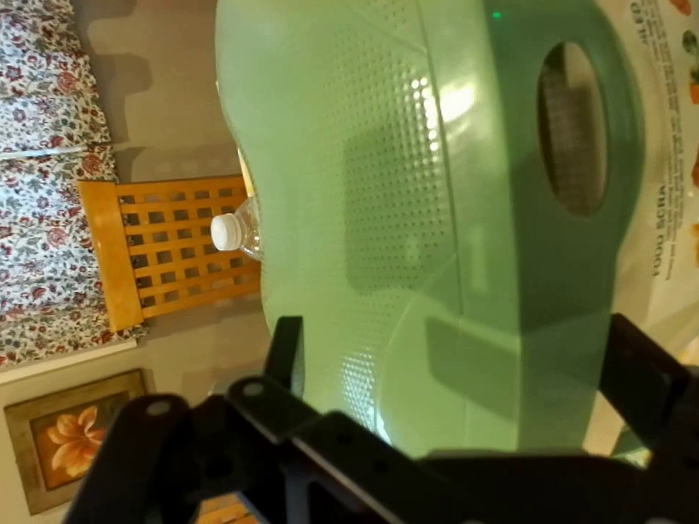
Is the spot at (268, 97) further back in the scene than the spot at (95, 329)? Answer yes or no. No
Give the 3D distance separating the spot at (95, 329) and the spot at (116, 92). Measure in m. 0.73
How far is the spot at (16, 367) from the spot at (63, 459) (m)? 0.30
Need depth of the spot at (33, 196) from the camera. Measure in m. 1.51
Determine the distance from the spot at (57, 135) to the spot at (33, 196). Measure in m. 0.19
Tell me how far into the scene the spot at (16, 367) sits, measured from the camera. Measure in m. 1.46
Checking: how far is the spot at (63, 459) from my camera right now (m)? 1.52
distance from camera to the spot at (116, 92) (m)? 1.66
